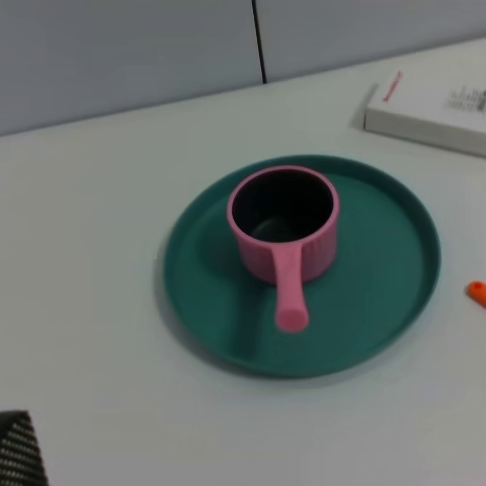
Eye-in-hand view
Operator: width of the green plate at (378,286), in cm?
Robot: approximately 22.5 cm
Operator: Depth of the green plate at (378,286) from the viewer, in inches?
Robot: approximately 19.5 in
